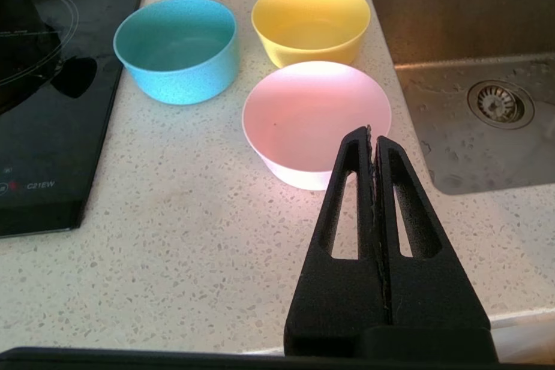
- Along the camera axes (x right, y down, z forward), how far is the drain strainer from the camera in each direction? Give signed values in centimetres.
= (30.9, -10.9, 72.0)
